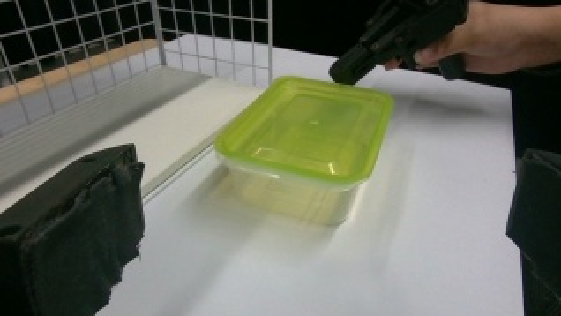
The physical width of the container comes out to 11.5 centimeters.
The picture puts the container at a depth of 33.9 centimeters.
